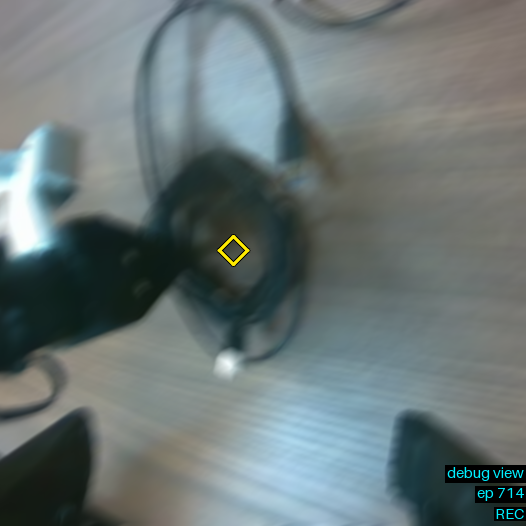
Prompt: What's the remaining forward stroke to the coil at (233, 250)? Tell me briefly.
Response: The coil at (233, 250): 0.229 meters.

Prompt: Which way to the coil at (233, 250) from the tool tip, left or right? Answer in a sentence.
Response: The answer is left.

